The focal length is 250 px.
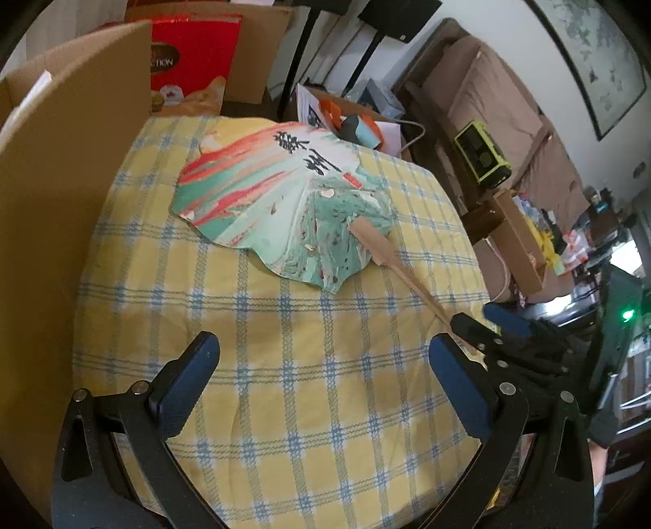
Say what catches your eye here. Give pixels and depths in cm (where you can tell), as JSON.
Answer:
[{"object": "painted paper fan", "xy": [281, 204], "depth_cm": 18.6}, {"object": "tall cardboard box", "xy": [61, 163]}, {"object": "long wooden handle", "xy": [407, 277], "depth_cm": 22.0}, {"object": "yellow checked tablecloth", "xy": [285, 407], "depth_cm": 13.5}]

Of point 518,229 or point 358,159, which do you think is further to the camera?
point 518,229

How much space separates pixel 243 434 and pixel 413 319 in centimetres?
16.0

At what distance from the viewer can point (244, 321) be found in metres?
0.149

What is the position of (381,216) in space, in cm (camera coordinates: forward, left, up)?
(22.5, -5.3, 4.2)

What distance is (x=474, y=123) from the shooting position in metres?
0.441

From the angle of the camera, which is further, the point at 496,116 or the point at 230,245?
the point at 496,116

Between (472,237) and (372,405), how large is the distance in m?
0.470

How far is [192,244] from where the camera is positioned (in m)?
0.155

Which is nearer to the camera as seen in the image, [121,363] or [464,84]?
[121,363]

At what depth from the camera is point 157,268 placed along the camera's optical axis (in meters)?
0.138

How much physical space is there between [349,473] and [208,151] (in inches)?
10.87

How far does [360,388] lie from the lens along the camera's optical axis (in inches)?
6.25

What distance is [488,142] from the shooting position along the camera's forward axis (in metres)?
0.419

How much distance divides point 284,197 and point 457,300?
0.201m

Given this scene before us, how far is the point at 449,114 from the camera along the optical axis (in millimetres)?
659

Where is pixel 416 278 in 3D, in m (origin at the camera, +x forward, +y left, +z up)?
(0.224, -0.087, -0.015)

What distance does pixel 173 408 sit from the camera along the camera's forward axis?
0.061 metres
